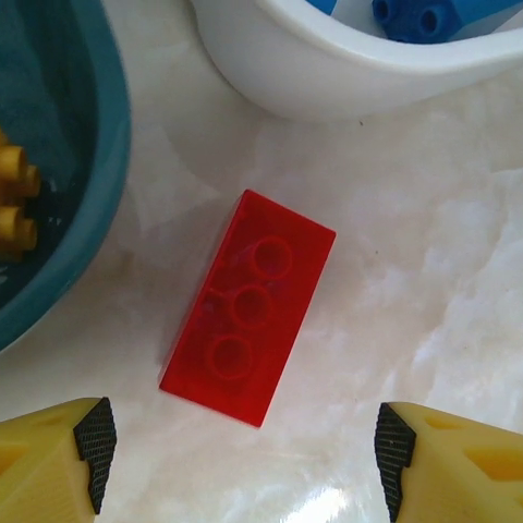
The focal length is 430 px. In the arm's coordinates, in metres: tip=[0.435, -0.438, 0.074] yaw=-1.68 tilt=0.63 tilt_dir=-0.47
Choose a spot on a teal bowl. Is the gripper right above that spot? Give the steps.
Teal bowl: at (27, 65)
Where the gripper would land: (219, 397)
Offset right in the image ≈ -0.060 m
Offset up in the image ≈ 0.102 m
Image right, in the arm's axes = (cos(yaw), sin(yaw)) = (cos(-1.68), sin(-1.68)) = (-0.109, -0.994)
Image up, in the arm's axes = (-sin(yaw), cos(yaw)) = (0.994, -0.109)
Move = offset right * image right + offset up * image up = -0.060 * (-0.109, -0.994) + 0.102 * (0.994, -0.109) = (0.108, 0.049) m
New position = tip + move = (0.435, -0.438) + (0.108, 0.049) = (0.543, -0.389) m
Distance to move = sqrt(0.108^2 + 0.049^2) = 0.119 m
Lined up (within 0.02 m)? 0.119 >= 0.02, so no
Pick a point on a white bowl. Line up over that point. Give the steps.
White bowl: at (306, 65)
Where the gripper would land: (219, 397)
Offset right in the image ≈ 0.016 m
Offset up in the image ≈ 0.087 m
Image right, in the arm's axes = (cos(yaw), sin(yaw)) = (cos(-1.68), sin(-1.68)) = (-0.109, -0.994)
Image up, in the arm's axes = (-sin(yaw), cos(yaw)) = (0.994, -0.109)
Move = offset right * image right + offset up * image up = 0.016 * (-0.109, -0.994) + 0.087 * (0.994, -0.109) = (0.085, -0.025) m
New position = tip + move = (0.435, -0.438) + (0.085, -0.025) = (0.520, -0.463) m
Distance to move = sqrt(0.085^2 + (-0.025)^2) = 0.089 m
Lined up to begin with (within 0.02 m)? 0.089 >= 0.02, so no
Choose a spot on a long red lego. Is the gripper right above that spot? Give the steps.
Long red lego: at (245, 316)
Where the gripper would land: (219, 397)
Offset right in the image ≈ 0.008 m
Offset up in the image ≈ 0.023 m
Image right, in the arm's axes = (cos(yaw), sin(yaw)) = (cos(-1.68), sin(-1.68)) = (-0.109, -0.994)
Image up, in the arm's axes = (-sin(yaw), cos(yaw)) = (0.994, -0.109)
Move = offset right * image right + offset up * image up = 0.008 * (-0.109, -0.994) + 0.023 * (0.994, -0.109) = (0.022, -0.010) m
New position = tip + move = (0.435, -0.438) + (0.022, -0.010) = (0.457, -0.448) m
Distance to move = sqrt(0.022^2 + (-0.010)^2) = 0.024 m
Lined up (within 0.02 m)? 0.024 >= 0.02, so no
